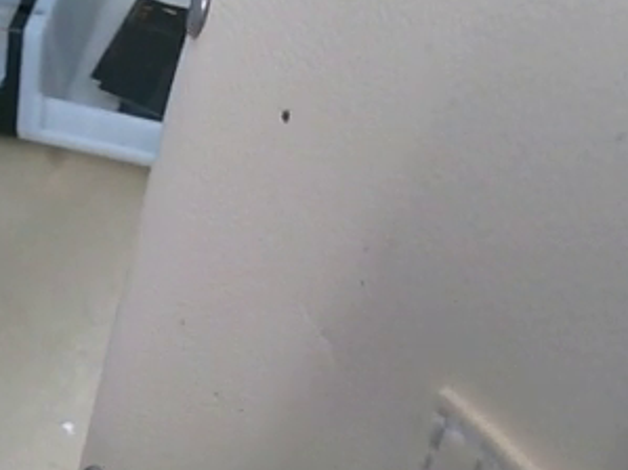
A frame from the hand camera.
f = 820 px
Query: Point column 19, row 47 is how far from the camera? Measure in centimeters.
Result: Along the camera's viewing axis, point column 19, row 47 is 50.4cm out.
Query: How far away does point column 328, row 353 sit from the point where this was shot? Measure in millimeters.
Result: In this image, the depth of point column 328, row 353 is roughly 88mm.
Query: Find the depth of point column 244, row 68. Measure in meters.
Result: The distance between the lens and point column 244, row 68 is 0.097m.
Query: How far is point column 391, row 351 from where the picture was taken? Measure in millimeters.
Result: Relative to the camera, point column 391, row 351 sits at a depth of 81mm.
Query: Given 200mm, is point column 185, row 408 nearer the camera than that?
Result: Yes
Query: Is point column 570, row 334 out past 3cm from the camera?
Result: Yes
